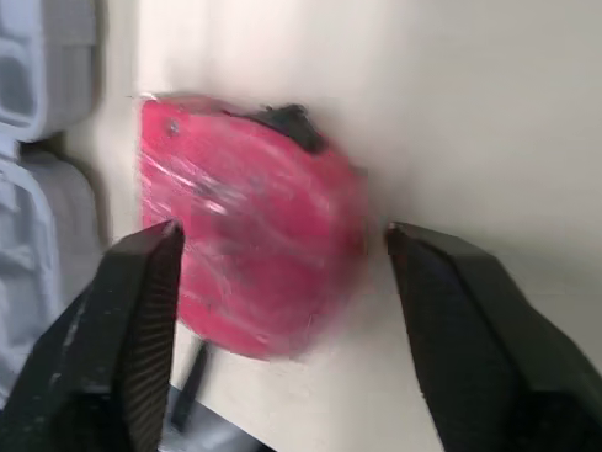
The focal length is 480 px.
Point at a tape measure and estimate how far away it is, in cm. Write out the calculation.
Position in the image: (250, 226)
Edge pixels: (254, 111), (254, 357)
Span in the image = 357 - 111 = 246 px
Real span ~ 5.7 cm
Distance = focal length * real span / span in the image = 480 * 5.7 / 246 = 11.1 cm
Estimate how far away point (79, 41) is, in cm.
13.0
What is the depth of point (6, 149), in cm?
14.9
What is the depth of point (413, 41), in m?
0.092
